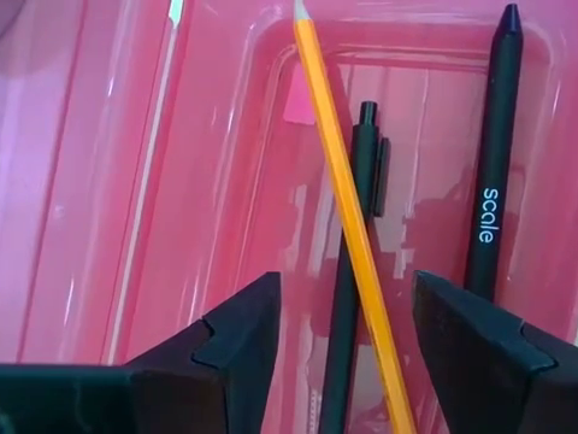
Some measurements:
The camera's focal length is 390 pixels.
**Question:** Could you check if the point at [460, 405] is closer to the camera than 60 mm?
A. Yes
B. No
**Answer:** B

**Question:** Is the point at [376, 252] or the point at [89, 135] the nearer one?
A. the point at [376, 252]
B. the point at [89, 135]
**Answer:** A

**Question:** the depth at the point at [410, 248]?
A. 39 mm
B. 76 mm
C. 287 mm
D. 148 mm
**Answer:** D

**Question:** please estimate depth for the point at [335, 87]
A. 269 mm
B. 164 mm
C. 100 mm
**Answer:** B

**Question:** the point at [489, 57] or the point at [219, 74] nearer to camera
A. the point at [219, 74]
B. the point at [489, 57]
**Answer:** B

